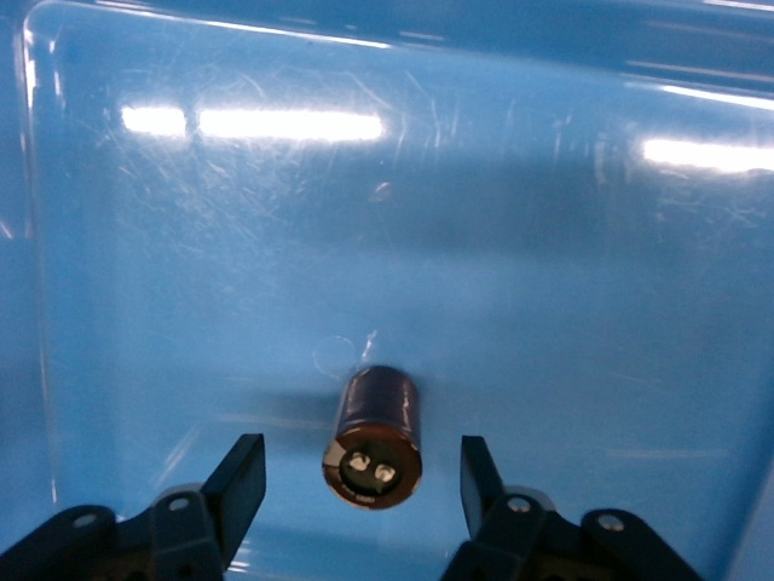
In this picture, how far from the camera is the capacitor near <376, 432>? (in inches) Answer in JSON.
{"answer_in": 5.3}

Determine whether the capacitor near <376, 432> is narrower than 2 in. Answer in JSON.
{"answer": true}

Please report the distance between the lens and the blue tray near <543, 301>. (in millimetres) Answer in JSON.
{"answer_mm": 166}

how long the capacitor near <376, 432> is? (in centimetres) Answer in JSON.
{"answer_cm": 4.9}

